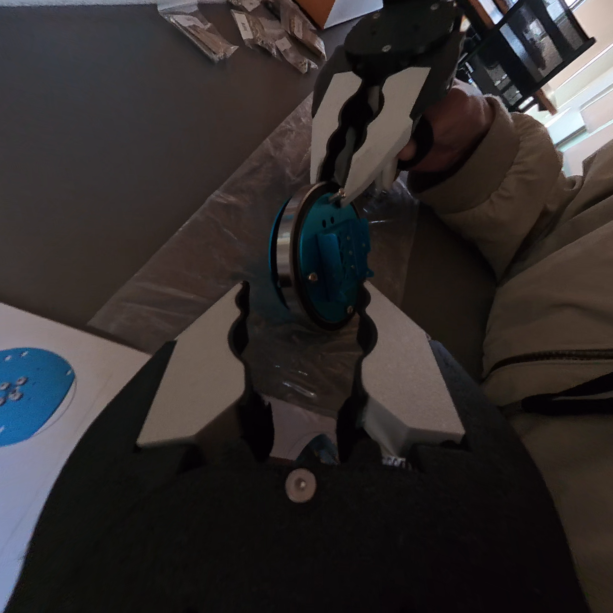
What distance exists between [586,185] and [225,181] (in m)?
0.365

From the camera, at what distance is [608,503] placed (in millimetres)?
150

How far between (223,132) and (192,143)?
0.101 ft

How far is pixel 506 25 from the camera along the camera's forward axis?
148.5 cm

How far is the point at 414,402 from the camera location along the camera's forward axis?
70mm

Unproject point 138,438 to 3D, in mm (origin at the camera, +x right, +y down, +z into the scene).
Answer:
(-40, 31, 61)

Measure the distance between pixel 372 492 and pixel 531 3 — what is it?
95.95 inches

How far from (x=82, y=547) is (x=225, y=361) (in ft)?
0.153

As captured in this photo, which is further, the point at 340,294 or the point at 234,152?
the point at 234,152

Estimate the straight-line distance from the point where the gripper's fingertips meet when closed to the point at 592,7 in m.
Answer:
6.652

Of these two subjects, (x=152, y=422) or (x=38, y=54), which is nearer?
(x=152, y=422)

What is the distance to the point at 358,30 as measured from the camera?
0.188 metres

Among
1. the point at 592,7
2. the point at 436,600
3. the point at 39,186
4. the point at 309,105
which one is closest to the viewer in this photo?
the point at 436,600

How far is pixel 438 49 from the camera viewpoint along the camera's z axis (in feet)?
0.539

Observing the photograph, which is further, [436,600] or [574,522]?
[574,522]

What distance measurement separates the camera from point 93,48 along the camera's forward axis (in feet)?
0.539

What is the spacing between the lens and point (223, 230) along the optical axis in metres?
0.170

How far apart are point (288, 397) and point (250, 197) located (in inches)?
5.64

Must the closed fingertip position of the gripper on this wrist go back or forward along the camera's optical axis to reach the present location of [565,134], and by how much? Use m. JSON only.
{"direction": "forward", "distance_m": 3.652}

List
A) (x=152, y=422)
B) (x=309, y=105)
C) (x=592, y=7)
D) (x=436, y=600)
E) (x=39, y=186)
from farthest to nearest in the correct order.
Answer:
(x=592, y=7), (x=309, y=105), (x=39, y=186), (x=152, y=422), (x=436, y=600)

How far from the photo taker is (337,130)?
0.550ft

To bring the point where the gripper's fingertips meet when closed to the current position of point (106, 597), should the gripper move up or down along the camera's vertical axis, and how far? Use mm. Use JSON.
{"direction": "down", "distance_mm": 57}

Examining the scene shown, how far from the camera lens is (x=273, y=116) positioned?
0.761 feet

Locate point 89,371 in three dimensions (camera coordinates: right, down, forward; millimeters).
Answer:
(-96, 29, 114)

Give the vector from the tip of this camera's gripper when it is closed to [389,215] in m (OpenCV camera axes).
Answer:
(0.089, -0.084, 0.123)

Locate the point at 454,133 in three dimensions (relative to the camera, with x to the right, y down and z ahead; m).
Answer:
(0.134, -0.156, 0.232)

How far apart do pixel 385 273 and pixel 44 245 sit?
230 mm
